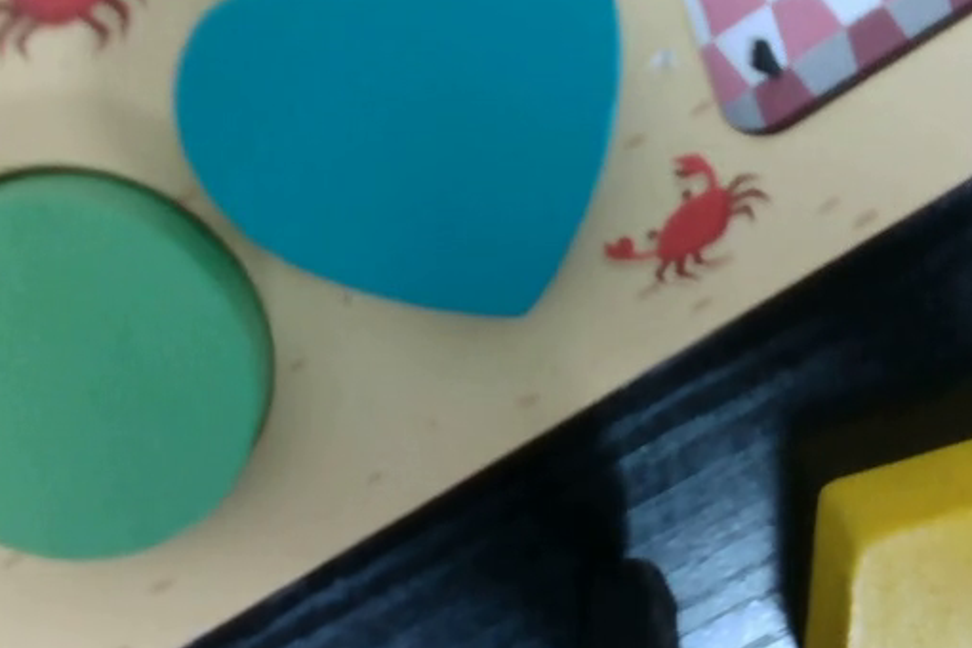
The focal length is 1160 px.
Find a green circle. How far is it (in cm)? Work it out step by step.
Position in the image: (69, 387)
Edges: (81, 170), (81, 557)
Apparent span = 557 - 170 = 387 px
Actual span ≈ 3.4 cm
Depth = focal length * actual span / apparent span = 1160 * 3.4 / 387 = 10.2 cm
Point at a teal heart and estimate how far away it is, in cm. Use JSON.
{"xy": [406, 88], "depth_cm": 9.2}
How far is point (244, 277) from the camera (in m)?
0.102
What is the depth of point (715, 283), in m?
0.104
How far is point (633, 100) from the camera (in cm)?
9.8
